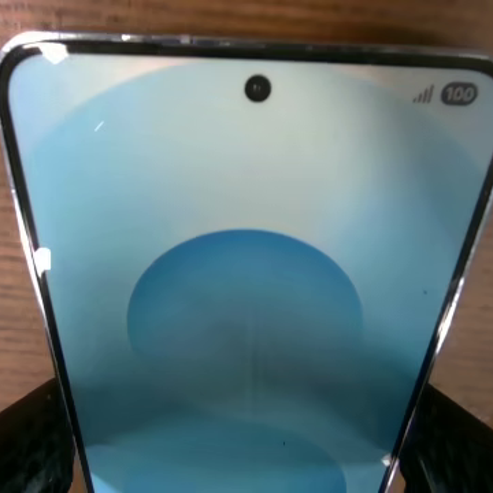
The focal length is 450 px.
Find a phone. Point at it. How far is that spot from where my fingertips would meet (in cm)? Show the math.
Where the fingertips would meet: pixel (236, 405), depth ≈ 9.5 cm
Phone: pixel (256, 178), depth ≈ 6.4 cm
Forward = object depth - fingertip depth = 6.4 - 9.5 = -3.1 cm
Right of the fingertips ≈ 0.3 cm
Down from the fingertips ≈ -4.4 cm
Straight-line distance = sqrt(forward^2 + right^2 + down^2) = sqrt((-3.1)^2 + 0.3^2 + (-4.4)^2) = 5.4 cm
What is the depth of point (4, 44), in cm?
6.3
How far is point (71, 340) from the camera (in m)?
0.078
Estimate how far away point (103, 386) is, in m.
0.082
